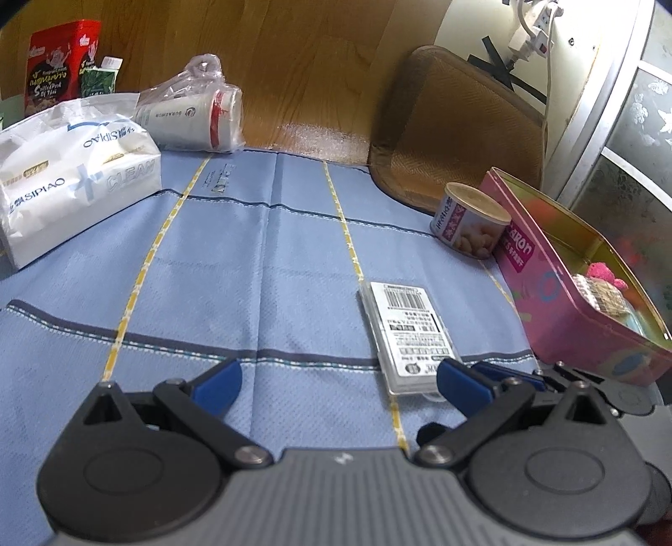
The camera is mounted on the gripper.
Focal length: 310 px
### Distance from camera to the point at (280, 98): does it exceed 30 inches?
no

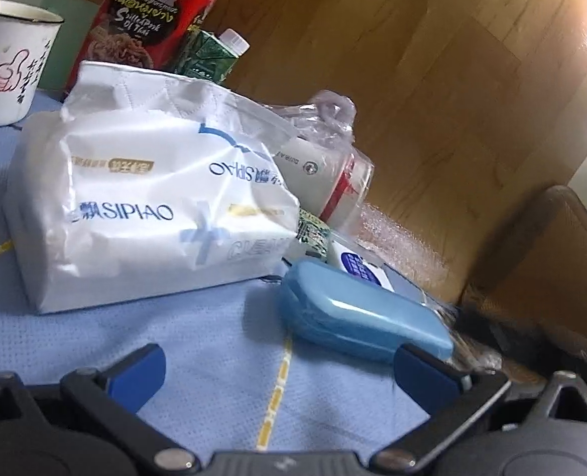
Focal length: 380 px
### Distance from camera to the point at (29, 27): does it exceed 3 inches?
yes

